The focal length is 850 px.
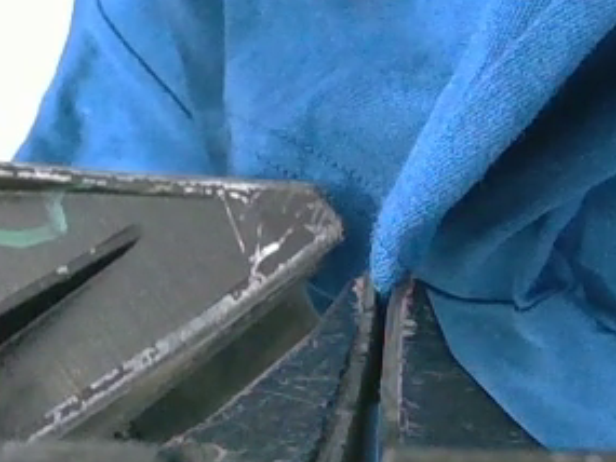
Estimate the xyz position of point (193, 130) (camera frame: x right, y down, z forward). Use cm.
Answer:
(-3.6, -3.3, 28.1)

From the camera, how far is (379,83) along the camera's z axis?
0.19 metres

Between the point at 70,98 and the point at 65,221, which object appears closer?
the point at 65,221

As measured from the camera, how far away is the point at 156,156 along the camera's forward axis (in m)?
0.31

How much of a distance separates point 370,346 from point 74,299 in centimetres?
6.9

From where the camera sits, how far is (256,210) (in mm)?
159

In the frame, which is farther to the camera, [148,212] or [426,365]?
[148,212]

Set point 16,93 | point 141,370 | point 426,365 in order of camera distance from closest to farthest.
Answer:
point 426,365, point 141,370, point 16,93

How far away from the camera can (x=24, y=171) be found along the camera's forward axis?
160 mm

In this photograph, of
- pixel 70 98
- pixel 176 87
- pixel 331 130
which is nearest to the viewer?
pixel 331 130

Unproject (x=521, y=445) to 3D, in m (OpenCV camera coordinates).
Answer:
(0.019, 0.019, 0.073)

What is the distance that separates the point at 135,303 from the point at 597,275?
0.329 ft

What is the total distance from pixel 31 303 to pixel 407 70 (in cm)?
9.2

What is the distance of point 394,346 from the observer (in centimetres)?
10.9

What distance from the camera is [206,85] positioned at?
254mm

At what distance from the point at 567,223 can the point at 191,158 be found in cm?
14.4

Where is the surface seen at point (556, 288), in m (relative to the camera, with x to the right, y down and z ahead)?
(0.056, 0.013, 0.188)

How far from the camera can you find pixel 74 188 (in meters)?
0.16

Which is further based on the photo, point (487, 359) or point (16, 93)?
point (16, 93)

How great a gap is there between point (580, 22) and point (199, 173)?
0.592ft

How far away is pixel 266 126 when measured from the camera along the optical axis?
8.49 inches

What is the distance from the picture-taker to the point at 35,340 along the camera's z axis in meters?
0.16

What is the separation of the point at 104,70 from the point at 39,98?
84 mm
